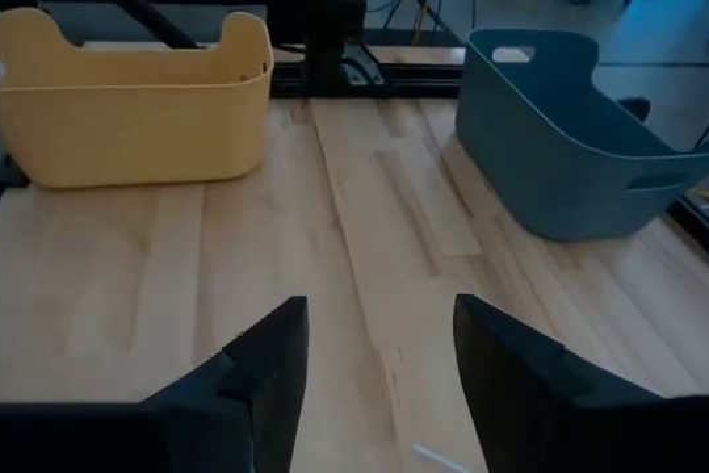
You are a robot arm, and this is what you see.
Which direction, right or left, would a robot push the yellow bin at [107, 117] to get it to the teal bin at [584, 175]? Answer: right
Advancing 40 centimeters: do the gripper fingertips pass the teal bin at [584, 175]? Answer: yes
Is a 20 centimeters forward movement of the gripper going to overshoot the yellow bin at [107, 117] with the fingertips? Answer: no
